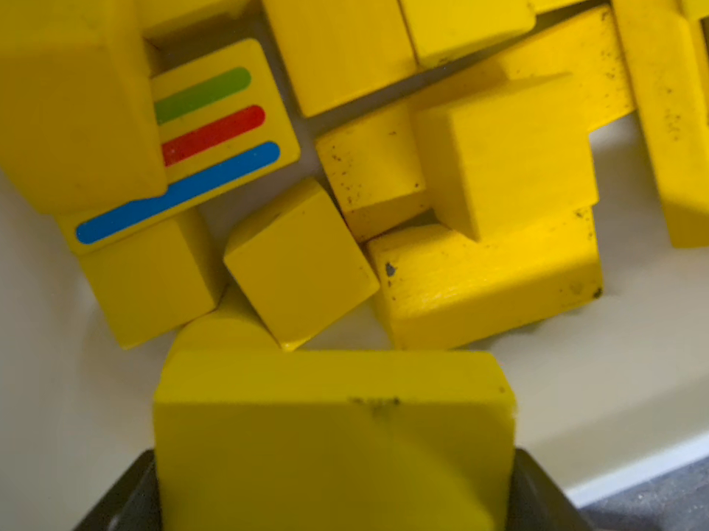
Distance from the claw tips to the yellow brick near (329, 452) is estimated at 1.5 cm.
